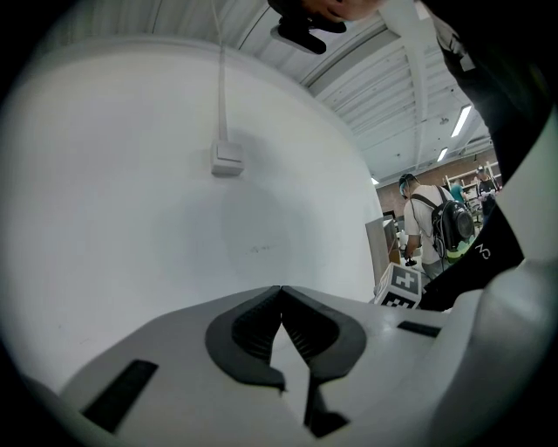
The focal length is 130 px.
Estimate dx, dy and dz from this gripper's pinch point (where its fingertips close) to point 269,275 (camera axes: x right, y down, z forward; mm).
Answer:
(-38, 94, 239)

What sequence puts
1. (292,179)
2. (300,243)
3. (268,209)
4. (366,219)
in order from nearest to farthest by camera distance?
(268,209) → (300,243) → (292,179) → (366,219)

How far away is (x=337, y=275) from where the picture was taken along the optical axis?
1.810ft

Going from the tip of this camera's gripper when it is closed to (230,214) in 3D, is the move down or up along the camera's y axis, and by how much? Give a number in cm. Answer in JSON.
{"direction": "up", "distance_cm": 7.4}

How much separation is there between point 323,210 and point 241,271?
45.2 centimetres

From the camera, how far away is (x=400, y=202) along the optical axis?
3452mm

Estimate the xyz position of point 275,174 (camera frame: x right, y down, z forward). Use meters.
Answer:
(-0.017, -0.175, 0.458)

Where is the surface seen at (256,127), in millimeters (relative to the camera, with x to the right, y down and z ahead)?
(-96, -380, 456)

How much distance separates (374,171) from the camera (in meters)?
3.029

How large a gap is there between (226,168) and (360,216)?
96.2 cm

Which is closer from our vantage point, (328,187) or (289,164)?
(289,164)

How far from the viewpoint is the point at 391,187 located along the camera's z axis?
11.927ft

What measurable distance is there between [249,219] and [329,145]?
90.1 cm

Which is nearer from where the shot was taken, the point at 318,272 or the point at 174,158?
the point at 174,158

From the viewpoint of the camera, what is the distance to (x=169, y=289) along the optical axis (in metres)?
0.199

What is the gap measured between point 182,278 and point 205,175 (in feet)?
0.818

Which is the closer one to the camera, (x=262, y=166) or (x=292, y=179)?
(x=262, y=166)

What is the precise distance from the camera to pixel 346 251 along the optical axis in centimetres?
64.8

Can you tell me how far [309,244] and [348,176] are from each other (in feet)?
2.581

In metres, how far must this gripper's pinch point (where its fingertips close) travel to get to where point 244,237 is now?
0.244

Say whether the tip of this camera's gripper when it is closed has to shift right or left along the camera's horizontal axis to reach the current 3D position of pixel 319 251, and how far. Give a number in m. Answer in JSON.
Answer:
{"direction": "right", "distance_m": 0.147}

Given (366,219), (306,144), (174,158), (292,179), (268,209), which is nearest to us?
(174,158)

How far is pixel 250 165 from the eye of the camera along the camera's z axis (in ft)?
1.301

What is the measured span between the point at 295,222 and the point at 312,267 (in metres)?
0.179

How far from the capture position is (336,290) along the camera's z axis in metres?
0.520

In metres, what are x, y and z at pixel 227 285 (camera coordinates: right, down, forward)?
(-0.123, 0.146, 0.274)

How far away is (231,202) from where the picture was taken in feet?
1.087
